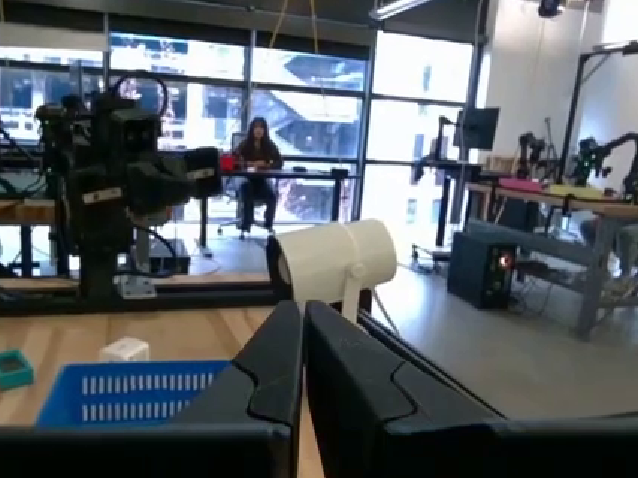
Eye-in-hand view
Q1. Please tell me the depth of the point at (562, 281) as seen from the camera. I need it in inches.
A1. 130.0 inches

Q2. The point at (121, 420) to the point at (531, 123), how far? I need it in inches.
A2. 188.0 inches

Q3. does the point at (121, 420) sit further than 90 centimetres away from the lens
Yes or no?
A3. no

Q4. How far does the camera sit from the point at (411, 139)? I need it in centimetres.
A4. 480.0 centimetres

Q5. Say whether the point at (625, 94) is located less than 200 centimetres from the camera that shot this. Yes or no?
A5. no

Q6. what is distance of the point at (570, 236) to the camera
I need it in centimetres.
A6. 343.3 centimetres

